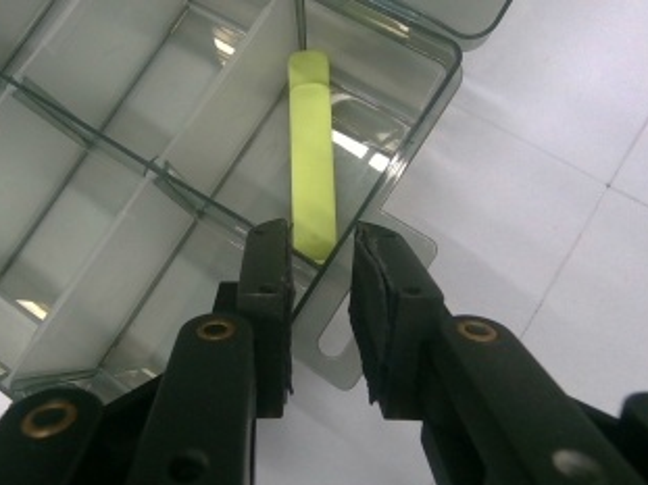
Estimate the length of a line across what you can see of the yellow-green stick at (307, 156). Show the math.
Actual size: about 1.2 cm
Opposite edges: (292, 157), (331, 155)
Size in pixels = sqrt((331 - 292)^2 + (157 - 155)^2) = 39 px
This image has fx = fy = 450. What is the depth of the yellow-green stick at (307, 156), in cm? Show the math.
Distance = focal length * actual size / size in pixels = 450 * 1.2 / 39 = 13.8 cm
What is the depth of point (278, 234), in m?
0.09
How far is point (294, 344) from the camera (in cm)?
10.6
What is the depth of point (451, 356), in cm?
6.6
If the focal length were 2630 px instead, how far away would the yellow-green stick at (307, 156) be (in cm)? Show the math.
Distance = focal length * actual size / size in pixels = 2630 * 1.2 / 39 = 80.9 cm
